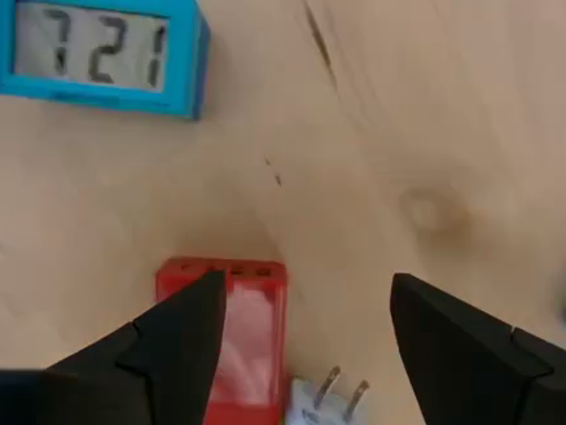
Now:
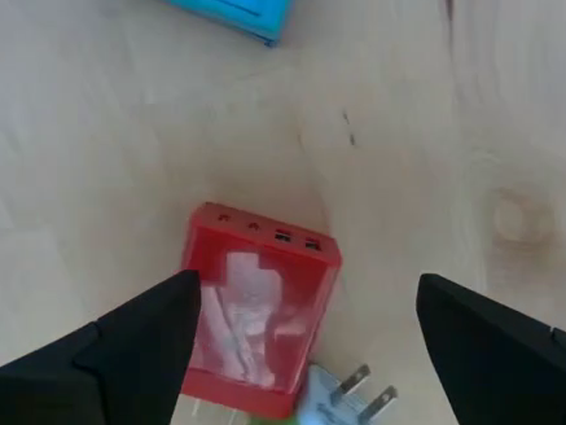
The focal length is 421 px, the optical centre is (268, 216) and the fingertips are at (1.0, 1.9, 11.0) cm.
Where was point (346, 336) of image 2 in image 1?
[312, 344]
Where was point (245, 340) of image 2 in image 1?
[229, 366]
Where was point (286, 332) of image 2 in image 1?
[259, 353]
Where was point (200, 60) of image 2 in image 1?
[138, 145]
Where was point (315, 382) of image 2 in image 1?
[298, 393]
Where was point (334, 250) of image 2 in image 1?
[283, 273]
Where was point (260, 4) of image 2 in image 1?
[168, 97]
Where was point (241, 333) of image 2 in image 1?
[224, 360]
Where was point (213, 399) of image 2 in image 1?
[212, 424]
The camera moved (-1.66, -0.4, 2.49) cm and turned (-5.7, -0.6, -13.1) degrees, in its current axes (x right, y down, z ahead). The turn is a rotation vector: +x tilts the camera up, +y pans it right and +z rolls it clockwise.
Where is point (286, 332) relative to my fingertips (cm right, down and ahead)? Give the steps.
Same point in image 1: (259, 353)
Lens distortion: small
Without the rotation = (259, 353) rotated by (5.7, 0.6, 13.1) degrees = (238, 303)
Parallax in x = 238 - 286 = -48 px
Pixels from centre = 238 - 268 = -30 px
Depth = (focal length * move right - pixels from centre * move ahead) / parallax = (421 * (-1.66) - (-30) * 2.49) / (-48) = (-698.86 - (-74.7)) / (-48) = -624.16 / (-48) = 13.0 cm
Right of the camera = (x - centre x) * depth / focal length = (286 - 268) * 13.0 / 421 = 0.6 cm
Down from the camera = (y - centre y) * depth / focal length = (332 - 216) * 13.0 / 421 = 3.6 cm
Offset = (right, down, depth) - fingertips = (0.6, 3.6, 13.0) - (1.0, 1.9, 11.0) = (-0.4, 1.7, 2.0) cm
Between the fingers? no
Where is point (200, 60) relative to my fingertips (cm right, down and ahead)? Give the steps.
Same point in image 1: (138, 145)
Lens distortion: small
Without the rotation = (138, 145) rotated by (5.7, 0.6, 13.1) degrees = (164, 74)
Parallax in x = 164 - 200 = -36 px
Pixels from centre = 164 - 268 = -104 px
Depth = (focal length * move right - pixels from centre * move ahead) / parallax = (421 * (-1.66) - (-104) * 2.49) / (-36) = (-698.86 - (-258.96)) / (-36) = -439.9 / (-36) = 12.2 cm
Right of the camera = (x - centre x) * depth / focal length = (200 - 268) * 12.2 / 421 = -2.0 cm
Down from the camera = (y - centre y) * depth / focal length = (60 - 216) * 12.2 / 421 = -4.5 cm
Offset = (right, down, depth) - fingertips = (-2.0, -4.5, 12.2) - (1.0, 1.9, 11.0) = (-3.0, -6.4, 1.2) cm
Between the fingers? no
